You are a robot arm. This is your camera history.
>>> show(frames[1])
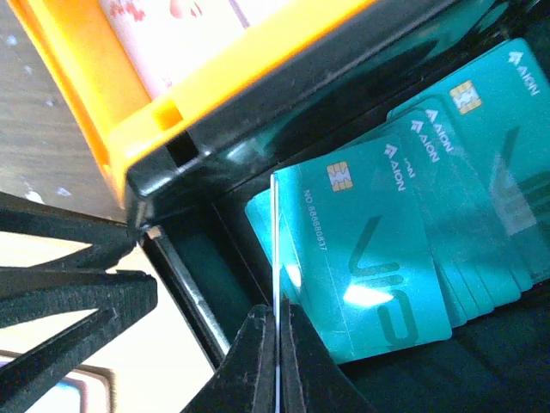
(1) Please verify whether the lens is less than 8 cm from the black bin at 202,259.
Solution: No.
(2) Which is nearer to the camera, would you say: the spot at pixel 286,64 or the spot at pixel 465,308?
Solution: The spot at pixel 286,64 is closer to the camera.
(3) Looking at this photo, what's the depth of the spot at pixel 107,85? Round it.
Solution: Looks like 13 cm.
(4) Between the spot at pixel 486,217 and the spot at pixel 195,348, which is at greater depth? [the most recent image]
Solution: It would be the spot at pixel 195,348.
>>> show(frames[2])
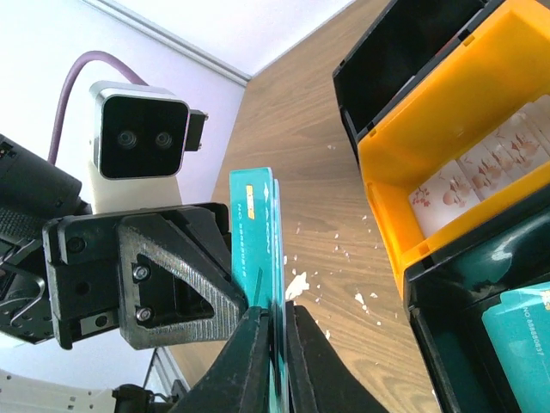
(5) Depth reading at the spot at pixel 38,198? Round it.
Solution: It's roughly 21 cm from the lens.
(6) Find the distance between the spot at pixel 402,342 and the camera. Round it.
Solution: 28 cm.
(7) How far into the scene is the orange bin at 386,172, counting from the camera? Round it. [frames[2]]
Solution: Around 30 cm.
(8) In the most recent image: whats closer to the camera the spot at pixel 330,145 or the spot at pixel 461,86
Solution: The spot at pixel 461,86 is closest.
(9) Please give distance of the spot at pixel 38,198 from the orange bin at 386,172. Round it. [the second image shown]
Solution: Close to 27 cm.
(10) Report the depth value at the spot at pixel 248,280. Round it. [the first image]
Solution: I'd say 16 cm.
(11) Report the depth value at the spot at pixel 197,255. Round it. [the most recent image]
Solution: Roughly 14 cm from the viewpoint.
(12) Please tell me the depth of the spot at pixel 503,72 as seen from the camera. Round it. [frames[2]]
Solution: Approximately 23 cm.
